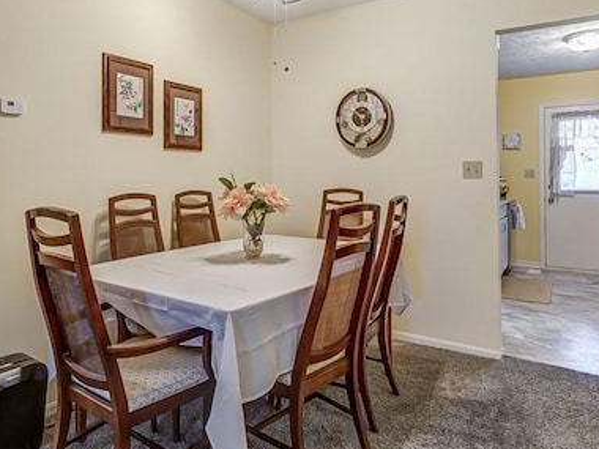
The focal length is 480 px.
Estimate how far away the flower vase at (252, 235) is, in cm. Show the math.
Endpoints: (255, 211), (254, 259)
Actual size ≈ 23.4 cm
Size in pixels = √((255 - 254)² + (259 - 211)²) = 48 px
Distance = focal length × actual size / size in pixels = 480 × 23.4 / 48 = 234.0 cm
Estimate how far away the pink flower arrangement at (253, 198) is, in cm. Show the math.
Endpoints: (221, 195), (288, 206)
Actual size ≈ 32.6 cm
Size in pixels = √((288 - 221)² + (206 - 195)²) = 68 px
Distance = focal length × actual size / size in pixels = 480 × 32.6 / 68 = 230.1 cm
